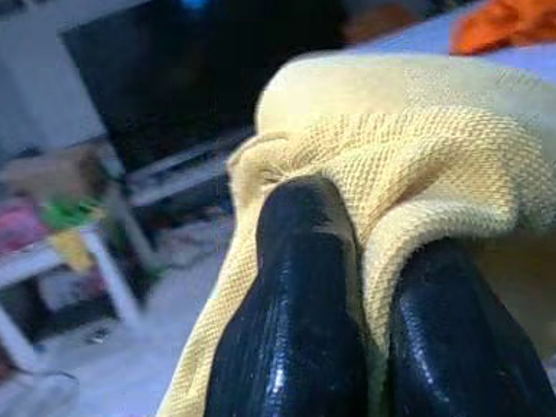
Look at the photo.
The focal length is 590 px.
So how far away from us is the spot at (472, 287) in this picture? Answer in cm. 6.3 cm
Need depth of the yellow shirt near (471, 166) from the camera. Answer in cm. 7.7 cm
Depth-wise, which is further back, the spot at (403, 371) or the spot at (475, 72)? the spot at (475, 72)
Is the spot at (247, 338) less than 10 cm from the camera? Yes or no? yes
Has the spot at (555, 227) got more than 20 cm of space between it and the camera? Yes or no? no
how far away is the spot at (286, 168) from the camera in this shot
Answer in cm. 10.4 cm
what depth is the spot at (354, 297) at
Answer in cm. 6.4 cm
